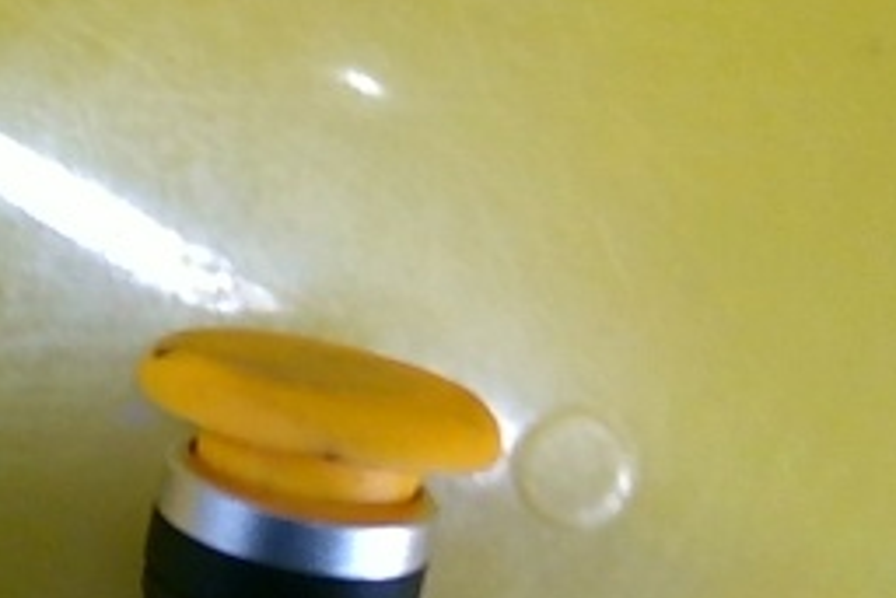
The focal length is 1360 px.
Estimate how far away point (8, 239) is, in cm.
17.1
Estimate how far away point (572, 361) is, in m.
0.18
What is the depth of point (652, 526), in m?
0.18
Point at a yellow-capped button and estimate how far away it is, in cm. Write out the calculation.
Pixel: (316, 428)
Opposite edges: (140, 384), (476, 468)
Size in pixels = sqrt((476 - 140)**2 + (468 - 384)**2) = 346 px
Physical size ~ 3.5 cm
Depth = focal length * physical size / size in pixels = 1360 * 3.5 / 346 = 13.8 cm
